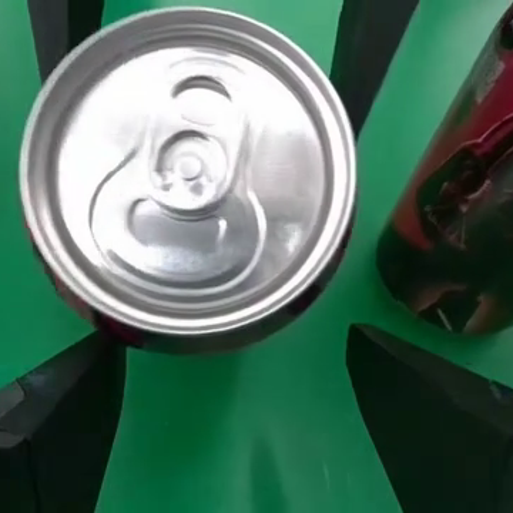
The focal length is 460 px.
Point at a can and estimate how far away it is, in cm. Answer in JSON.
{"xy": [190, 178], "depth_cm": 8.3}
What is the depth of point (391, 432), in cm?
8.7
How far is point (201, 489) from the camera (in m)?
0.154
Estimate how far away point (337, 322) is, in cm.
19.3
